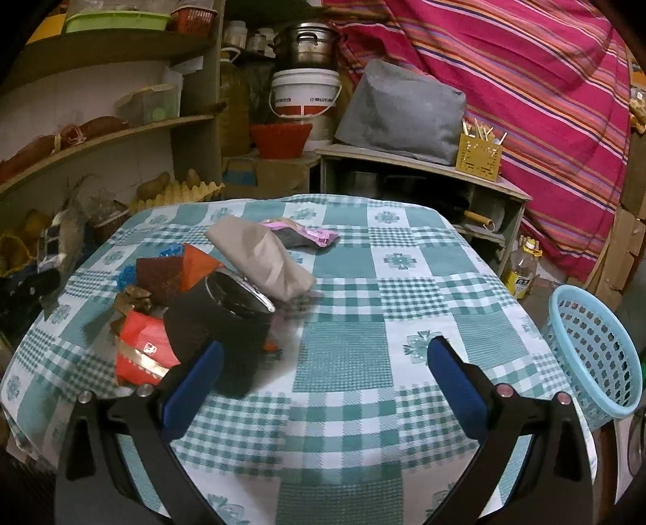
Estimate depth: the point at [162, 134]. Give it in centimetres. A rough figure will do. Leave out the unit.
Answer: 73
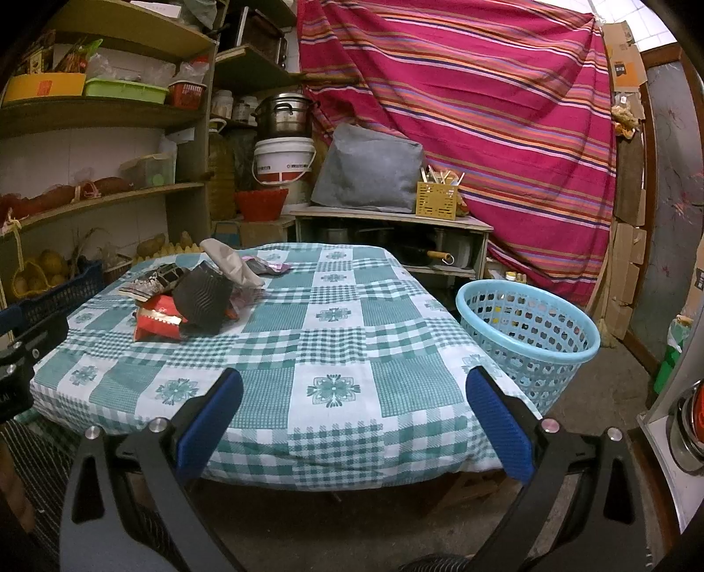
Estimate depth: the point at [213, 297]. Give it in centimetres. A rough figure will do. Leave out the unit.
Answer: 32
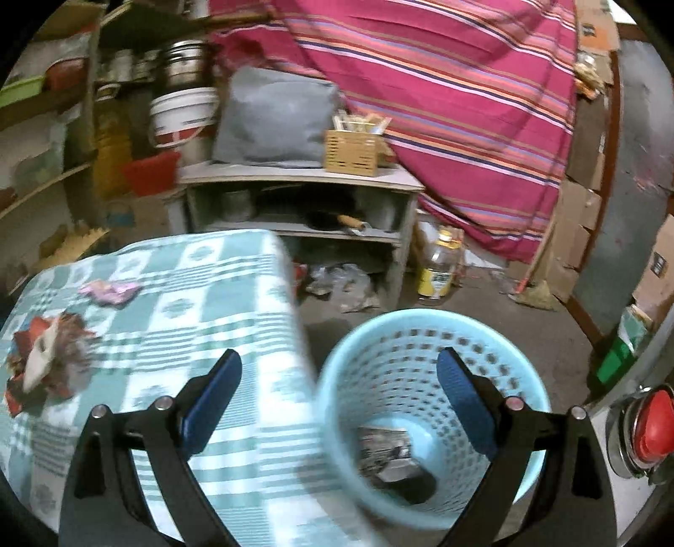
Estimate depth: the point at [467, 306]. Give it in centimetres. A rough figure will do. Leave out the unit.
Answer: 114
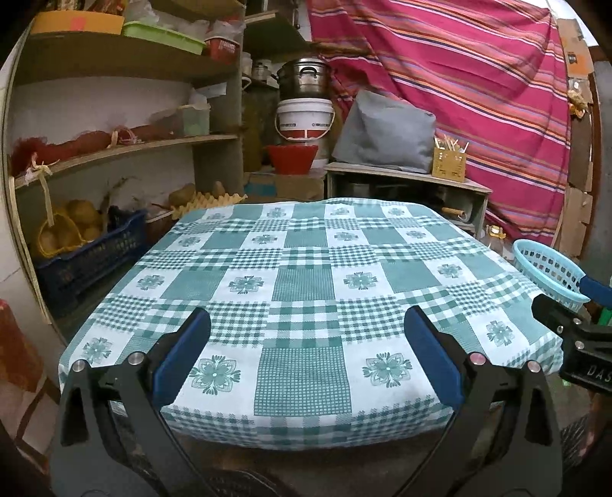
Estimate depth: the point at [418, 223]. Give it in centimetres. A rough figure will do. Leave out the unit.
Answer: 54
